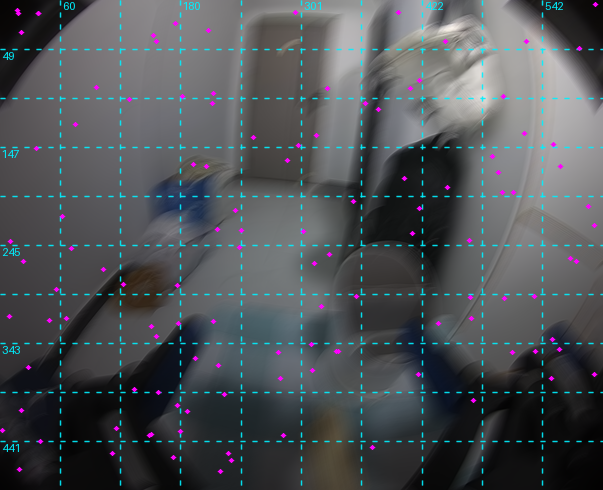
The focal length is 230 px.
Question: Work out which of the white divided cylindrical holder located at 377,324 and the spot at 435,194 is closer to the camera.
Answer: white divided cylindrical holder located at 377,324

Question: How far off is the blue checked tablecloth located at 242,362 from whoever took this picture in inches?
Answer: 12

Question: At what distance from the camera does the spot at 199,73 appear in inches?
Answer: 47

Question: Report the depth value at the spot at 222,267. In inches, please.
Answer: 46

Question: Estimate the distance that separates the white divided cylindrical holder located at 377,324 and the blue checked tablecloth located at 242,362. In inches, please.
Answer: 8

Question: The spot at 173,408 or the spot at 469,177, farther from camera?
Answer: spot at 469,177

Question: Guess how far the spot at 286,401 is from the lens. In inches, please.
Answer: 10

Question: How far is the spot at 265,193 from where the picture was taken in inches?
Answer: 87

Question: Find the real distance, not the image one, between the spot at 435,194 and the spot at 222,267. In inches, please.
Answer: 41

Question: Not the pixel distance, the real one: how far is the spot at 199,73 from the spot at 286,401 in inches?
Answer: 76

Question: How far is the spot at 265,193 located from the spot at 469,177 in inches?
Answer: 79

